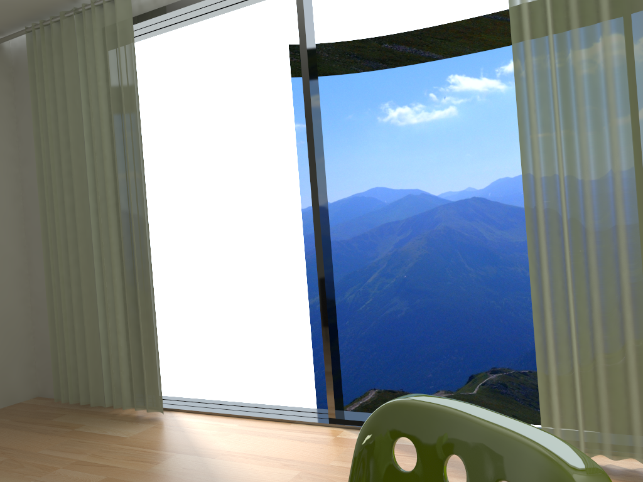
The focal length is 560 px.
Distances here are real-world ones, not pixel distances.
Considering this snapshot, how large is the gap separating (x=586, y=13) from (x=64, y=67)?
3.06m

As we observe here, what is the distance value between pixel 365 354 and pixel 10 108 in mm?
6554

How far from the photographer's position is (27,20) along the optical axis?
378cm

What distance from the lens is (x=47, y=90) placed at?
371 cm

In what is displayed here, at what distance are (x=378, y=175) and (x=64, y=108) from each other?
6034 millimetres

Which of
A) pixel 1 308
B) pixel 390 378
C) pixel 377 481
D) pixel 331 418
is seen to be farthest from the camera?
pixel 390 378

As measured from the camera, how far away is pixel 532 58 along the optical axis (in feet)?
7.51

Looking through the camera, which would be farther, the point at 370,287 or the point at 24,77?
the point at 370,287

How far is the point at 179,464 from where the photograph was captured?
2.60m

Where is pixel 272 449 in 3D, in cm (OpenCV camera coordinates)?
(-24, 101, 270)

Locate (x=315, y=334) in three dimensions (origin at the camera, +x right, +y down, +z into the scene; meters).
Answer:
(-0.10, 1.54, 9.12)

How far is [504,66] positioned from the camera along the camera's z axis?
27.5 feet

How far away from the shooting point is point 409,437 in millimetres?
784

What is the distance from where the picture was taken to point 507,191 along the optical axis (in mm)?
8439

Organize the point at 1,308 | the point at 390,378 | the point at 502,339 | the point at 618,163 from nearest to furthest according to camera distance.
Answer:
the point at 618,163, the point at 1,308, the point at 502,339, the point at 390,378

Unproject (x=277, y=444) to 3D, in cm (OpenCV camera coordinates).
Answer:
(-22, 101, 276)

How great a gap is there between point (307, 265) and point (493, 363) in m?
3.29

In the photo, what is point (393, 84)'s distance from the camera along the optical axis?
902cm

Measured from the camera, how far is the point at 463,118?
8.67 metres

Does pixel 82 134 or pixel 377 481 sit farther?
pixel 82 134

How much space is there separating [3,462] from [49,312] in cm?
122

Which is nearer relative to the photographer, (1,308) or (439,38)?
(1,308)

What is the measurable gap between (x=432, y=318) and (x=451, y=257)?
1031mm
